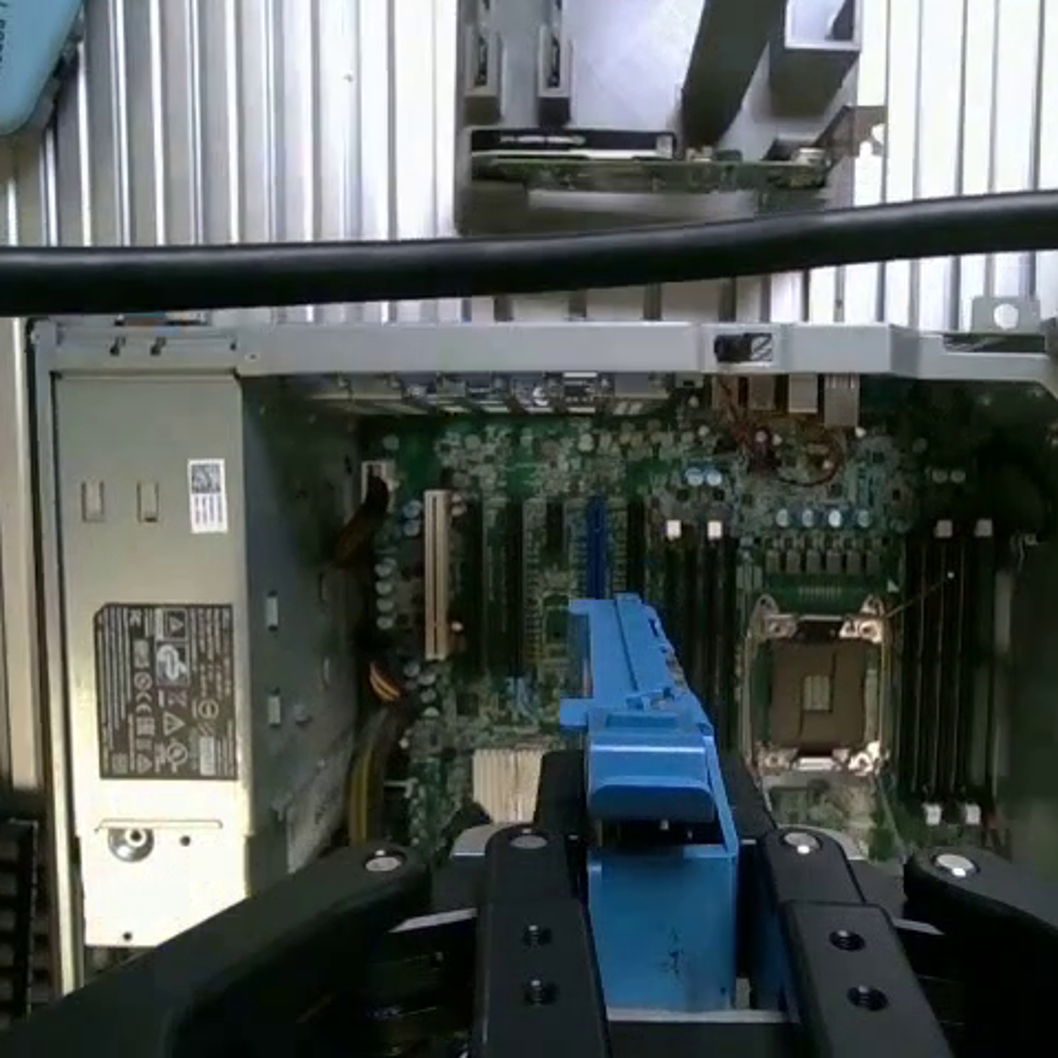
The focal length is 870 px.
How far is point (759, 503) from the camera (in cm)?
45.1
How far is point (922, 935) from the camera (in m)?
0.100
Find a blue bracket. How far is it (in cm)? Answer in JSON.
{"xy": [662, 854], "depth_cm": 11.5}
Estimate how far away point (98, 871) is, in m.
0.315
